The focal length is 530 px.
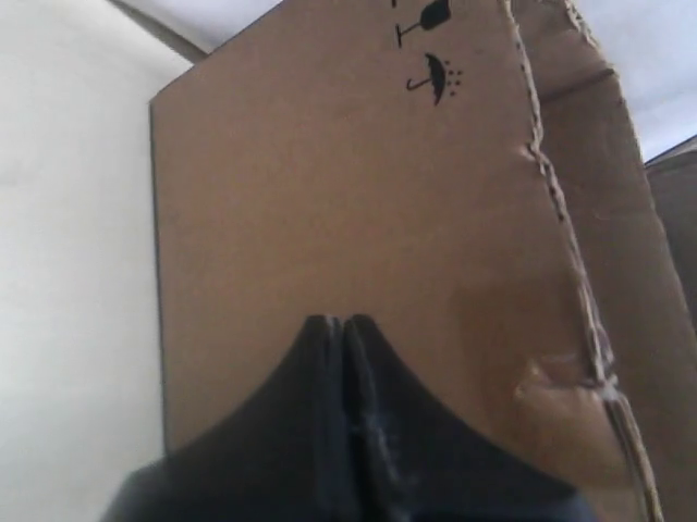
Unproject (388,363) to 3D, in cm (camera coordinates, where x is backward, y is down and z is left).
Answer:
(-9.4, 2.2, -0.7)

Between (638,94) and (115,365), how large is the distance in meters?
0.416

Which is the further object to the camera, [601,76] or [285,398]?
[601,76]

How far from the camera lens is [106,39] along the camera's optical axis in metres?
0.299

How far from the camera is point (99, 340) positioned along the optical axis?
0.245 metres

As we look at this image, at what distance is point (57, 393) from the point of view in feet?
0.738

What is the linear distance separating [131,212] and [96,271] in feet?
0.122

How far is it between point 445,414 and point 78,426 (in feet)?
0.658

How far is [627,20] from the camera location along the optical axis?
0.349 metres

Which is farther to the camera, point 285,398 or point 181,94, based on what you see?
point 181,94

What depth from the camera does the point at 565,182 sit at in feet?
1.205

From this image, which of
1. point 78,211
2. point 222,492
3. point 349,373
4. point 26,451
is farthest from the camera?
point 78,211

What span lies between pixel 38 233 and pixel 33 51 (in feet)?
0.307

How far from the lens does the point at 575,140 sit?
0.370 metres

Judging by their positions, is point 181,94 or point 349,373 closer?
point 349,373

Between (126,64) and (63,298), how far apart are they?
0.141 m

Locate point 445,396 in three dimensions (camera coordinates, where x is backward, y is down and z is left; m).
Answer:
(-0.156, 0.046, -0.029)

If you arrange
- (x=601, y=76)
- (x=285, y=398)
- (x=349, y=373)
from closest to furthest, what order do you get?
(x=285, y=398)
(x=349, y=373)
(x=601, y=76)

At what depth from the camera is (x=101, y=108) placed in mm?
284

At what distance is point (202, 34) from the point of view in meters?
0.331

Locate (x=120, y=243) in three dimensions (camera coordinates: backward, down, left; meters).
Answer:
(-0.268, 0.003, 0.112)

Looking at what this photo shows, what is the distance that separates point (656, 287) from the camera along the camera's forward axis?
326 millimetres
